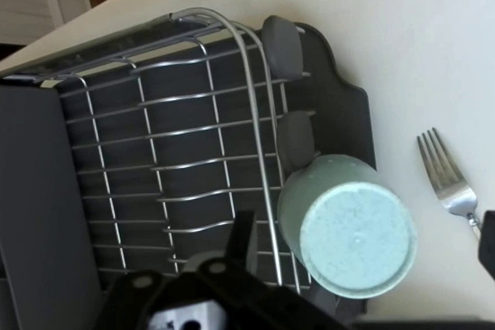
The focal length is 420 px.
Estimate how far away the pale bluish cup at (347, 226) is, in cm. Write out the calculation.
Physical span ≈ 5.4 cm
Endpoints: (303, 263), (390, 191)
Span in pixels = √((390 − 303)² + (263 − 191)²) = 113 px
Depth = focal length × physical span / span in pixels = 420 × 5.4 / 113 = 20.1 cm
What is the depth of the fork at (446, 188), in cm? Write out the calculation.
Physical span ≈ 2.6 cm
Endpoints: (436, 195), (464, 178)
Span in pixels = √((464 − 436)² + (195 − 178)²) = 33 px
Depth = focal length × physical span / span in pixels = 420 × 2.6 / 33 = 33.1 cm
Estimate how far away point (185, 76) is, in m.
0.40
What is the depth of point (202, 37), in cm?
37.7
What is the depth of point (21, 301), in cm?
43.3
